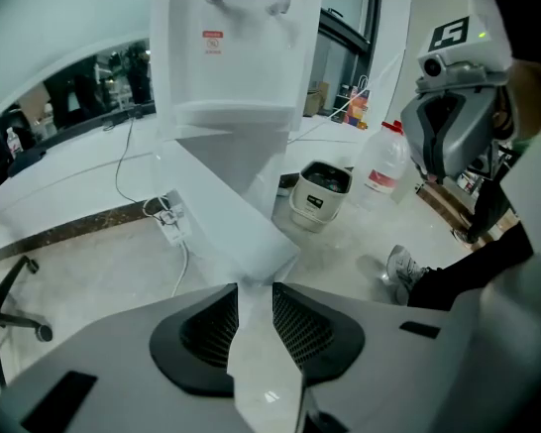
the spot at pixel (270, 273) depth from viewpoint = 10.6 cm
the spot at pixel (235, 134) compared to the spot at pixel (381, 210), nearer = The spot at pixel (235, 134)
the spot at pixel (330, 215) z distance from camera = 55.8 cm
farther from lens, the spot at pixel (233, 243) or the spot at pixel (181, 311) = The spot at pixel (233, 243)
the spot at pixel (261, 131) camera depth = 27.8 cm
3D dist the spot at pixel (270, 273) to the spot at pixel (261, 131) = 27.7 cm
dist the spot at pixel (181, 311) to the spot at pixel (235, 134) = 28.7 cm
